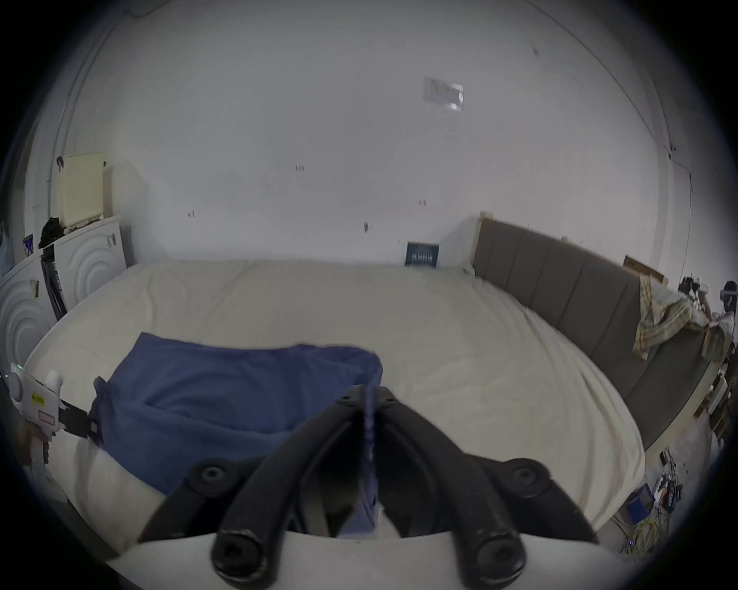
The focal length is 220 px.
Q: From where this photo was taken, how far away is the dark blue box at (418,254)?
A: 1127 mm from the camera.
